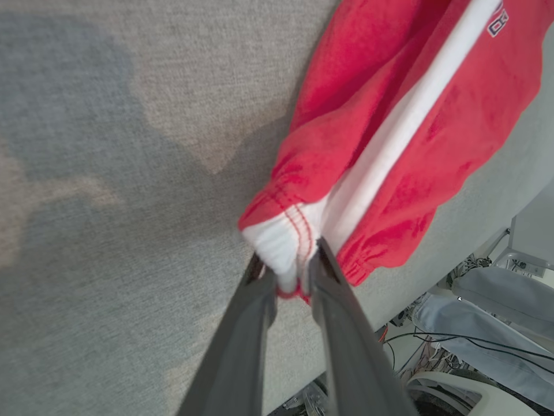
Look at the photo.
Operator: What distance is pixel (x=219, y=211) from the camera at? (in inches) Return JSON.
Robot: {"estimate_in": 5.7}
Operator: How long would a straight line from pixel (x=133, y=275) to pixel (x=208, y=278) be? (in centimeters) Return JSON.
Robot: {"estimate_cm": 3.6}
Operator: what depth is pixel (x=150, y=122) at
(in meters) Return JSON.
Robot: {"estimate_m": 0.120}
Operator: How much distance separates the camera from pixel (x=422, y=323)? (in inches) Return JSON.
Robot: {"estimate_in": 34.0}
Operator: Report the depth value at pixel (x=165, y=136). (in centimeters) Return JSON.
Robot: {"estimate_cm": 12.4}
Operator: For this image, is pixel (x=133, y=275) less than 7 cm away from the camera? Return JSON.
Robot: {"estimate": false}
